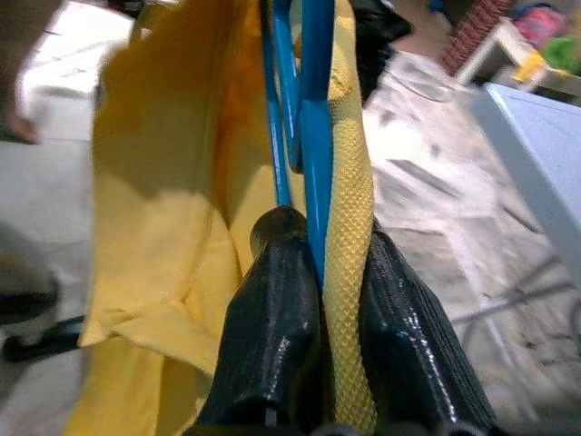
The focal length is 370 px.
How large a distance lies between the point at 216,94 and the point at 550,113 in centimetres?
60.5

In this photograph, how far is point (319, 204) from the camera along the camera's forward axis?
6.9 centimetres

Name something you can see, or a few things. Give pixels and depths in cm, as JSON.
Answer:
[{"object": "yellow ribbed collar", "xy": [349, 228], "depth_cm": 6.4}, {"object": "blue bar", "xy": [317, 109], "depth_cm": 7.7}]

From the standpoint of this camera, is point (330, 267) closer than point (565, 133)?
Yes

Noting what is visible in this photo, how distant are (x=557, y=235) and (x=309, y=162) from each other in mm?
490

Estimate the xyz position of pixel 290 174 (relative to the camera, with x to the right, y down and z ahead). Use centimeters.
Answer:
(0.0, -1.3, 12.1)

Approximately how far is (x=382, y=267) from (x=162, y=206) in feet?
0.451

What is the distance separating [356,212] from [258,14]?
0.405ft

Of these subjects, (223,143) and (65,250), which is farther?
(65,250)

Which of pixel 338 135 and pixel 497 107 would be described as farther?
pixel 497 107

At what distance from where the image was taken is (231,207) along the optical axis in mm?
166

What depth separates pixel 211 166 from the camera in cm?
17.6

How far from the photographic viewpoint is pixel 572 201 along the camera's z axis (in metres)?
0.445

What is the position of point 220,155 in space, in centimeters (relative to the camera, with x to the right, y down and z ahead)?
(-3.4, -2.8, 17.6)

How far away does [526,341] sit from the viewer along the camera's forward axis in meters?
1.105

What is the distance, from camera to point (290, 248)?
6.7 cm

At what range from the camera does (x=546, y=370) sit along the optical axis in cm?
106.9

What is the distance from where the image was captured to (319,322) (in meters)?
0.058
